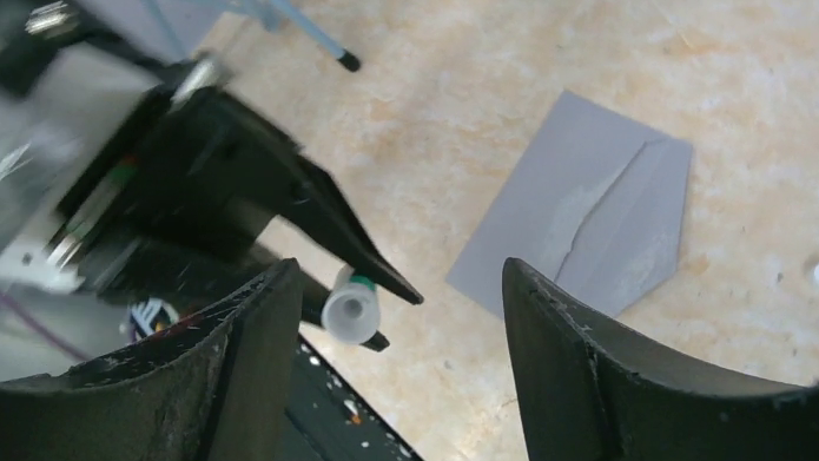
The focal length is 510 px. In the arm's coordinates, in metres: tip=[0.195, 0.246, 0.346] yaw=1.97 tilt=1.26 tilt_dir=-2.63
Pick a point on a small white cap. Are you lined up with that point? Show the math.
Small white cap: pixel (350, 314)
Spot straight below the gripper: (540, 354)
Error right in the picture ≈ -0.029 m
Error up in the picture ≈ -0.009 m (measured in the arm's xy plane; from this camera angle, the point appears above the landing spot)
Picture right, in the arm's axes = (cos(yaw), sin(yaw)) = (cos(1.97), sin(1.97)) = (-0.389, 0.921)
Picture up, in the arm's axes = (-sin(yaw), cos(yaw)) = (-0.921, -0.389)
Move = error right · picture right + error up · picture up = -0.029 · (-0.389, 0.921) + (-0.009) · (-0.921, -0.389) = (0.020, -0.023) m
Goal = tip + move = (0.195, 0.246) + (0.020, -0.023) = (0.215, 0.223) m
Distance to move = √(0.020² + (-0.023)²) = 0.030 m
Lined up (within 0.02 m)? 0.030 ≥ 0.02, so no
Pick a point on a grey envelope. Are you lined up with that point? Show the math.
Grey envelope: pixel (582, 216)
Spot straight below the gripper: (540, 354)
Error right in the picture ≈ 0.049 m
Error up in the picture ≈ 0.118 m
Picture right, in the arm's axes = (cos(yaw), sin(yaw)) = (cos(1.97), sin(1.97)) = (-0.389, 0.921)
Picture up, in the arm's axes = (-sin(yaw), cos(yaw)) = (-0.921, -0.389)
Move = error right · picture right + error up · picture up = 0.049 · (-0.389, 0.921) + 0.118 · (-0.921, -0.389) = (-0.128, -0.001) m
Goal = tip + move = (0.195, 0.246) + (-0.128, -0.001) = (0.067, 0.245) m
Distance to move = √((-0.128)² + (-0.001)²) = 0.128 m
Lined up (within 0.02 m)? 0.128 ≥ 0.02, so no
